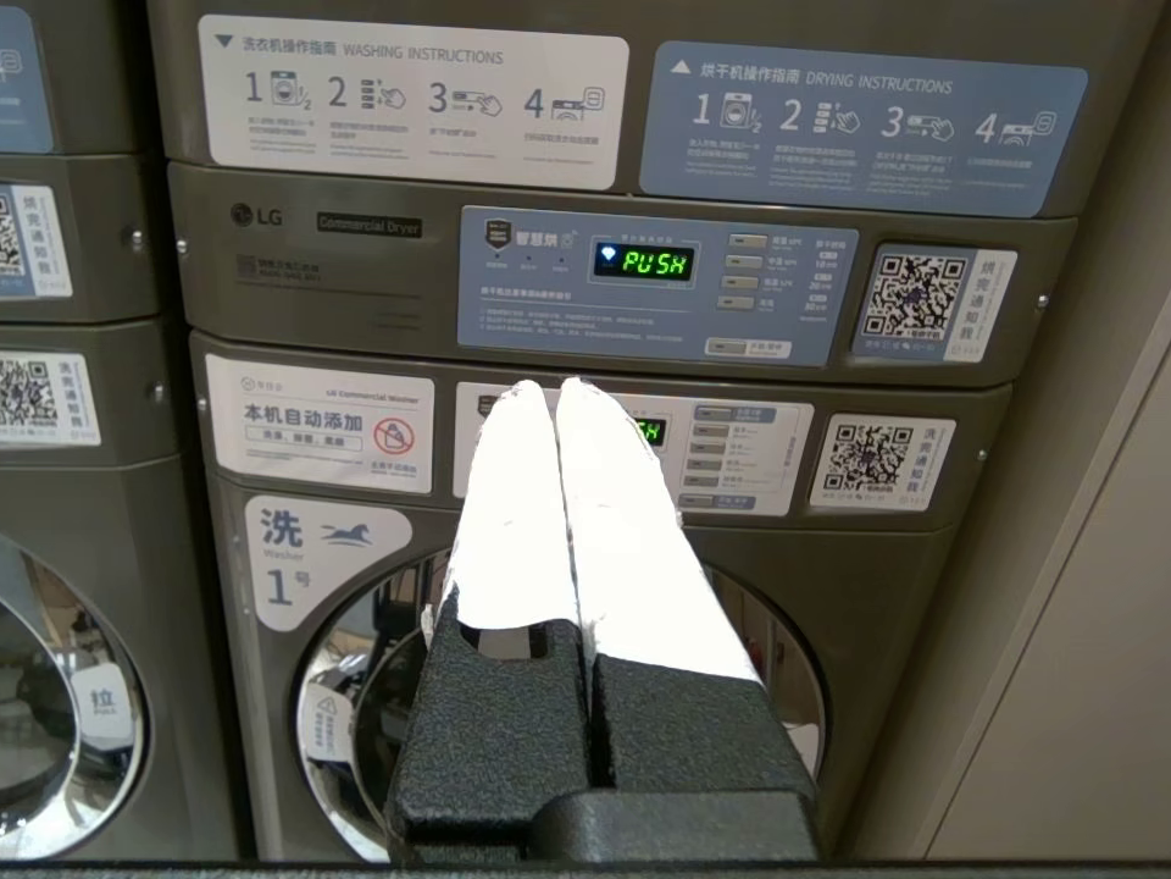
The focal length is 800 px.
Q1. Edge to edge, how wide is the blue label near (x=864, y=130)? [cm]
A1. 9.6 cm.

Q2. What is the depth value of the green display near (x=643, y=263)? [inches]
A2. 22.4 in.

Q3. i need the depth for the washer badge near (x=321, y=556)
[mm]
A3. 712 mm.

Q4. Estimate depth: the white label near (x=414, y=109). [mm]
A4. 530 mm.

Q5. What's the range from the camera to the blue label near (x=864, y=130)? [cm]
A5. 52.4 cm.

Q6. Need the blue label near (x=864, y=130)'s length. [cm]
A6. 28.5 cm.

